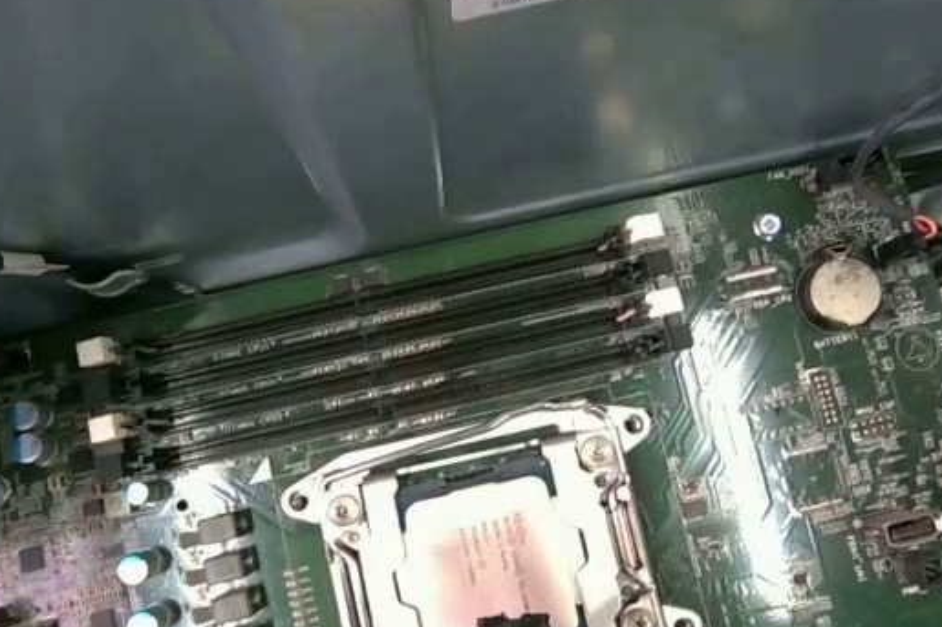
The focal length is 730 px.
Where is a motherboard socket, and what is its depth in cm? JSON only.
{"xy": [366, 507], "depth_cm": 19.2}
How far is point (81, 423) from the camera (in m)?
0.201
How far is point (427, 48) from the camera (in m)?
0.114
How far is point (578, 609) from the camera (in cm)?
18.9
